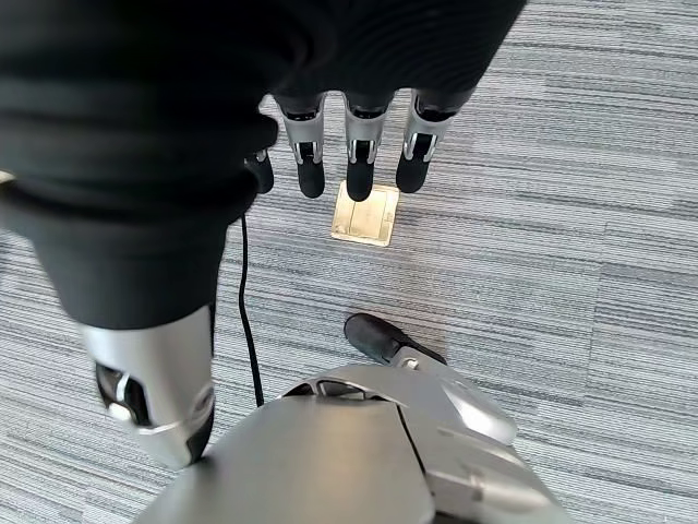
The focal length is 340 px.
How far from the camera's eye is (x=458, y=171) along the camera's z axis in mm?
577

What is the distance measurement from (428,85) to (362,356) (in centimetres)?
52.3

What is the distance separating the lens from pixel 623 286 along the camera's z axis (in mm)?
536

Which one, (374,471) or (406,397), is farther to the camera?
(406,397)

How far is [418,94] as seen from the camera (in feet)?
0.434

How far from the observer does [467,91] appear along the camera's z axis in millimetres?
104

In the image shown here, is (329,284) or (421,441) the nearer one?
(421,441)

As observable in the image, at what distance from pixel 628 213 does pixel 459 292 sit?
0.283 metres

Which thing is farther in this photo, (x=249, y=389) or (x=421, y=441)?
(x=249, y=389)

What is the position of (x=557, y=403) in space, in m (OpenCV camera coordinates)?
(0.357, 0.197, 0.545)

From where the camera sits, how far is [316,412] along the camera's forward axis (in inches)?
4.45

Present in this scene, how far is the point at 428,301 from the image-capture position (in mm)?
577

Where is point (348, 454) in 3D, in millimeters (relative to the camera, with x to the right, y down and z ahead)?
(4, 46, 90)

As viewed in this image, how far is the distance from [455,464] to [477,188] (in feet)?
1.844

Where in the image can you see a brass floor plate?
[365,212]

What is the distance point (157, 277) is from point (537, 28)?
755 mm

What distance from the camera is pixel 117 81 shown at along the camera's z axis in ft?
0.138

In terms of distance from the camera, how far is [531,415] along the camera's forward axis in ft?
1.802
